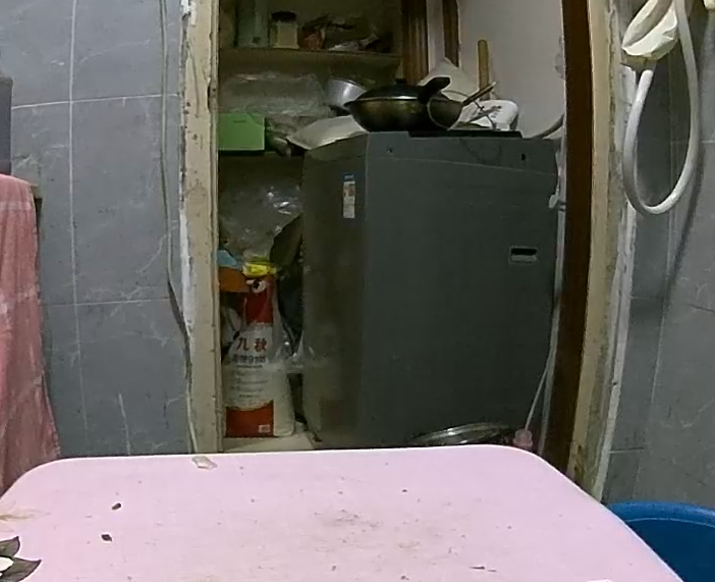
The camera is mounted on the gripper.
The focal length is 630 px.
Note to self: check how much farther point <527, 13> is from the camera than point <424, 170>. (Unit: meters)
0.24
How far from the camera would you say point <267, 141> is, in meters?
2.05
Tell me the distance from the camera to point <119, 435>. (Unit: meters)
0.87
Could you estimate how far point <272, 402> is from the camera, in meters?
1.86
